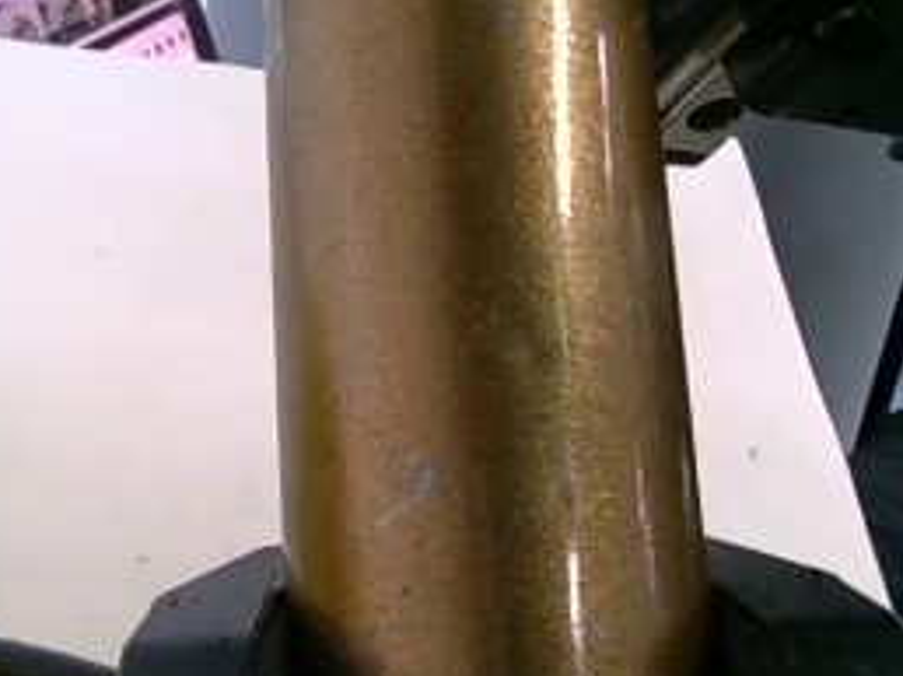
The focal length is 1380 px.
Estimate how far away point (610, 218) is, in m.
0.09
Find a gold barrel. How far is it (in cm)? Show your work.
Position in the image: (481, 397)
Edges: (284, 471), (690, 453)
Apparent size = √((690 - 284)² + (471 - 453)²) = 406 px
Actual size ≈ 2.5 cm
Depth = focal length · actual size / apparent size = 1380 · 2.5 / 406 = 8.5 cm
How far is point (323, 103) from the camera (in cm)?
8.9
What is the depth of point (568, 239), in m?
0.08
